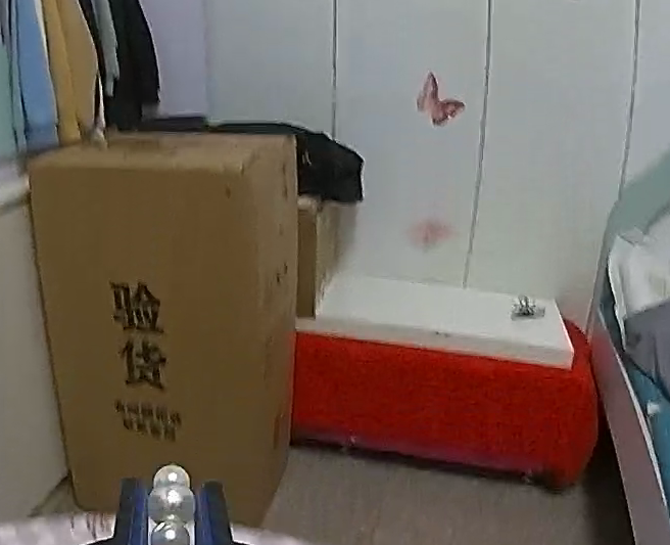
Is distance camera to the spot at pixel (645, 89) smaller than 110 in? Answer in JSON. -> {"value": true}
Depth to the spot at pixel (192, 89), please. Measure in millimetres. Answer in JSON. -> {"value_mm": 1580}
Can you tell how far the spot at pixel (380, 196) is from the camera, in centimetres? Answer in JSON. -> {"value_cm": 168.5}
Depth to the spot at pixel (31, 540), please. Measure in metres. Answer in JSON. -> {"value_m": 0.377}
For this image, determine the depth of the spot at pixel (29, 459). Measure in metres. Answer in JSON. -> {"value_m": 1.162}
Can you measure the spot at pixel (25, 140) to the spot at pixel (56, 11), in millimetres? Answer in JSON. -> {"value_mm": 287}
